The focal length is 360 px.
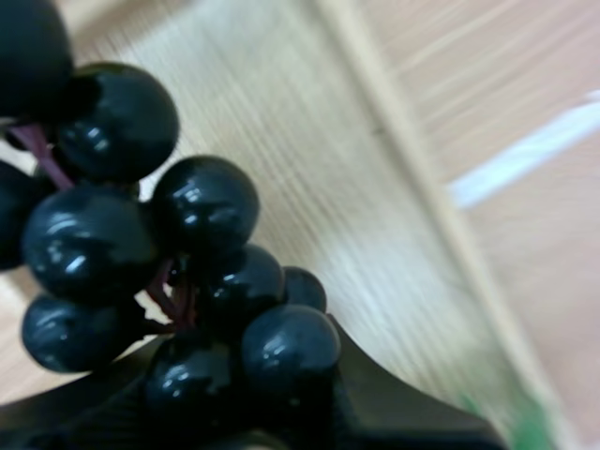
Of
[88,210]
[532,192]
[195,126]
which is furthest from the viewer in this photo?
[532,192]

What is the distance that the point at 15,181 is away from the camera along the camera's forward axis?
71 millimetres

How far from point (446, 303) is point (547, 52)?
113 millimetres

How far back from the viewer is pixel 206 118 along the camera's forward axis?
5.53 inches

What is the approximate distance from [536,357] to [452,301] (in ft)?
0.198

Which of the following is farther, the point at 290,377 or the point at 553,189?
the point at 553,189

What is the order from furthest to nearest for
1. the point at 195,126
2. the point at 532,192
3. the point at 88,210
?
the point at 532,192
the point at 195,126
the point at 88,210

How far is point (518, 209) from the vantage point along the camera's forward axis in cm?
16.2

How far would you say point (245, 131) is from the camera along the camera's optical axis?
14.2 centimetres

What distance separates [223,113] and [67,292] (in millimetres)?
93

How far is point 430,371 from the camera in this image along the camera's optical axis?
6.63 inches

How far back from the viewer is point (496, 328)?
0.535ft

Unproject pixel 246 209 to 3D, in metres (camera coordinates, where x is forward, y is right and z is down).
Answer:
(0.082, -0.013, -0.004)

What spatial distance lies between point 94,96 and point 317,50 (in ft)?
0.302

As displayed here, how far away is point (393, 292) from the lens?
0.159 metres

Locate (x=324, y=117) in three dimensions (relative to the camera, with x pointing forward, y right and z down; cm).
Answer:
(14.2, 0.9, -4.3)

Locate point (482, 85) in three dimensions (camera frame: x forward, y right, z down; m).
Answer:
(0.150, 0.075, -0.060)

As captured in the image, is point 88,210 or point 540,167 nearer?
point 88,210

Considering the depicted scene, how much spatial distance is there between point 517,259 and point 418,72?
0.315 feet

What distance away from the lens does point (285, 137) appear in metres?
0.143

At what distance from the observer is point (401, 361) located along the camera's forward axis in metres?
0.167

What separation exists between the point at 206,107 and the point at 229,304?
87 mm

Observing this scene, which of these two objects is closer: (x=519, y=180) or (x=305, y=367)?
(x=305, y=367)
